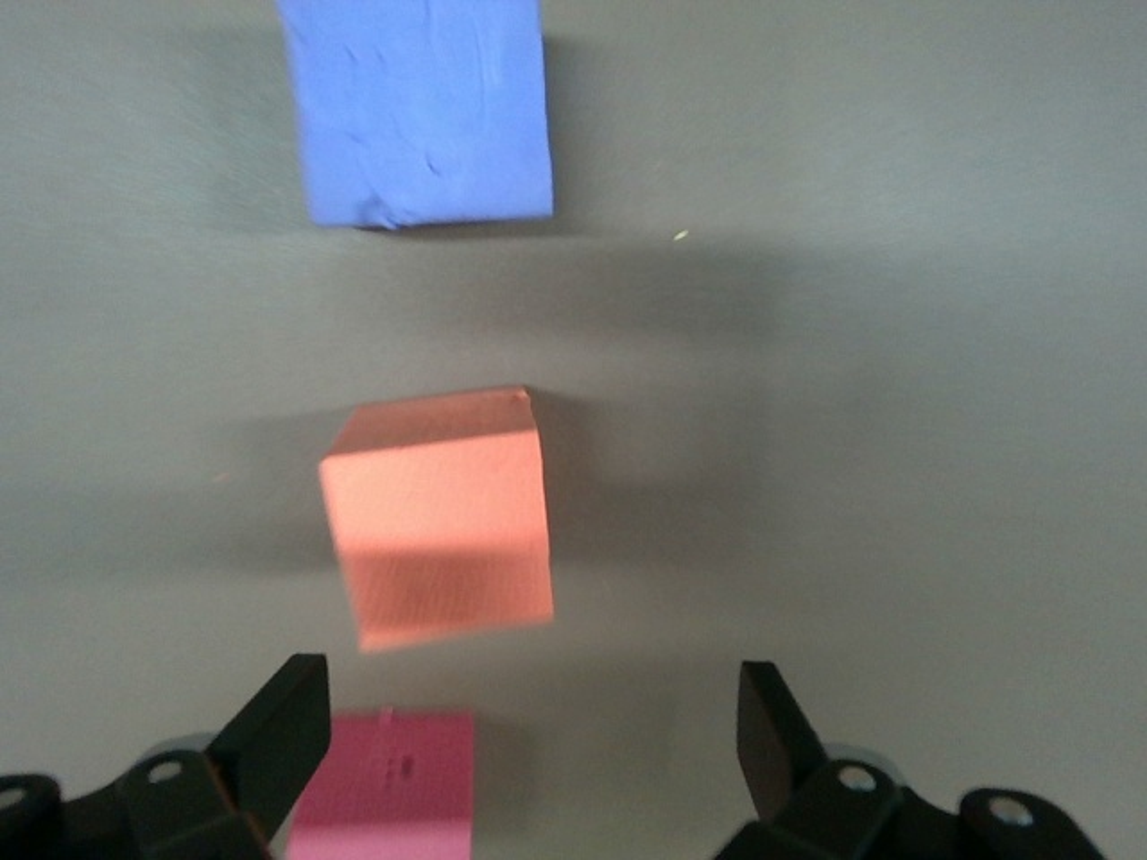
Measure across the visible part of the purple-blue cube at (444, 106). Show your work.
Real size ~ 6.1 cm
Endpoints: (298, 117), (545, 100)
Size in the image = sqrt((545 - 298)**2 + (117 - 100)**2) = 248 px
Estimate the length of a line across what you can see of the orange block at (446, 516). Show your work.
Real size ~ 5.8 cm
Endpoints: (333, 534), (545, 501)
Size in the image = sqrt((545 - 333)**2 + (534 - 501)**2) = 215 px
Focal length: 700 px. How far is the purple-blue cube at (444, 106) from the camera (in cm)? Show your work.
Depth = focal length * real size / size in the image = 700 * 6.1 / 248 = 17.2 cm
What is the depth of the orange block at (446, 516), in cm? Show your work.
Depth = focal length * real size / size in the image = 700 * 5.8 / 215 = 18.9 cm
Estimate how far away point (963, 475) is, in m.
0.289
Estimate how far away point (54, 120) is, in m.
0.207
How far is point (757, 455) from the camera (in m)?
0.272
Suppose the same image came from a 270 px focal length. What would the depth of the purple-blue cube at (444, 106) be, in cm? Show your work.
Depth = focal length * real size / size in the image = 270 * 6.1 / 248 = 6.6 cm
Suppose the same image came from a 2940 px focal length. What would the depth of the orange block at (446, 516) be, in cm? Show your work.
Depth = focal length * real size / size in the image = 2940 * 5.8 / 215 = 79.3 cm
